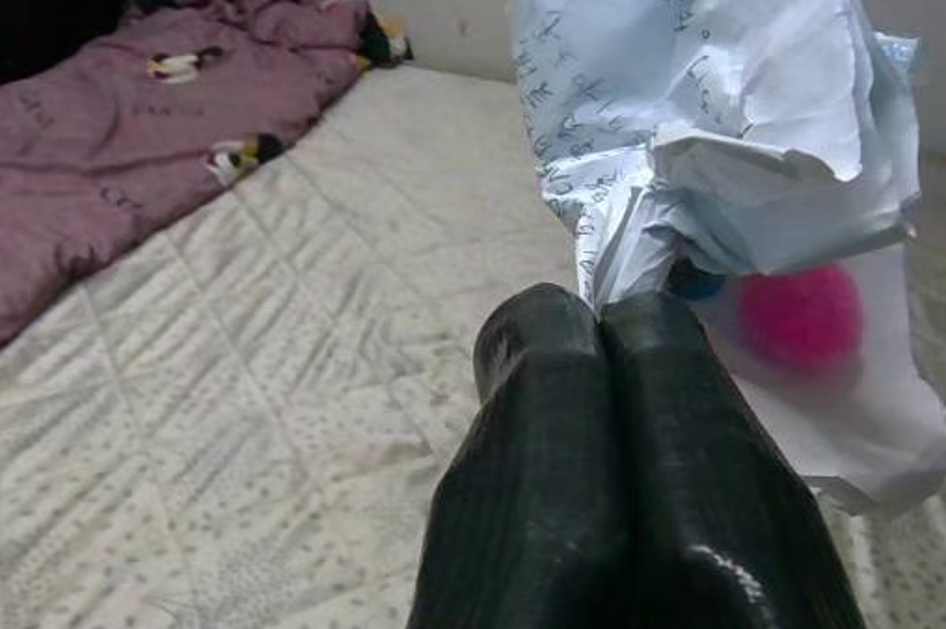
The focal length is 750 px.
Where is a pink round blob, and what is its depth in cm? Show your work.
Location: (801, 321)
Edge pixels: (741, 330), (861, 315)
Size in the image = sqrt((861 - 741)**2 + (330 - 315)**2) = 121 px
Physical size ~ 1.9 cm
Depth = focal length * physical size / size in the image = 750 * 1.9 / 121 = 11.8 cm
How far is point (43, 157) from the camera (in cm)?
87.4
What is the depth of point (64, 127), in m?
0.953
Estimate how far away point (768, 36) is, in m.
0.119
